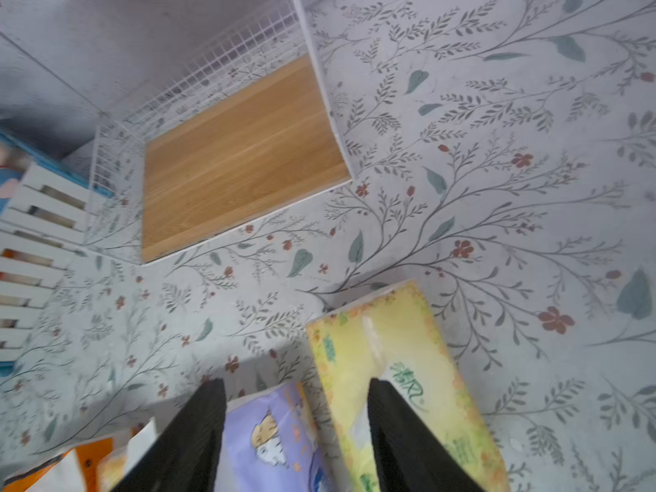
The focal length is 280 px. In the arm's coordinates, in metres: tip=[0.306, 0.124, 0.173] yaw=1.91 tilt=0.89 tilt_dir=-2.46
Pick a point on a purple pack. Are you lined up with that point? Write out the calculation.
Purple pack: at (272, 448)
Spot straight below the gripper: (357, 375)
Gap right in the picture ~ -0.066 m
Gap up in the picture ~ -0.048 m
Picture right, in the arm's axes = (cos(yaw), sin(yaw)) = (cos(1.91), sin(1.91)) = (-0.333, 0.943)
Picture up, in the arm's axes = (-sin(yaw), cos(yaw)) = (-0.943, -0.333)
Move = gap right * picture right + gap up * picture up = -0.066 * (-0.333, 0.943) + (-0.048) * (-0.943, -0.333) = (0.067, -0.046) m
New position = tip + move = (0.306, 0.124) + (0.067, -0.046) = (0.373, 0.078) m
Distance to move = sqrt(0.067**2 + (-0.046)**2) = 0.081 m
Lined up (within 0.02 m)? 0.081 >= 0.02, so no
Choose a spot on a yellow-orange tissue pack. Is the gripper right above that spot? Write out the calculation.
Yellow-orange tissue pack: at (379, 339)
Spot straight below the gripper: (357, 375)
Gap right in the picture ~ 0.017 m
Gap up in the picture ~ 0.023 m
Picture right, in the arm's axes = (cos(yaw), sin(yaw)) = (cos(1.91), sin(1.91)) = (-0.333, 0.943)
Picture up, in the arm's axes = (-sin(yaw), cos(yaw)) = (-0.943, -0.333)
Move = gap right * picture right + gap up * picture up = 0.017 * (-0.333, 0.943) + 0.023 * (-0.943, -0.333) = (-0.027, 0.008) m
New position = tip + move = (0.306, 0.124) + (-0.027, 0.008) = (0.279, 0.132) m
Distance to move = sqrt((-0.027)**2 + 0.008**2) = 0.028 m
Lined up (within 0.02 m)? 0.028 >= 0.02, so no
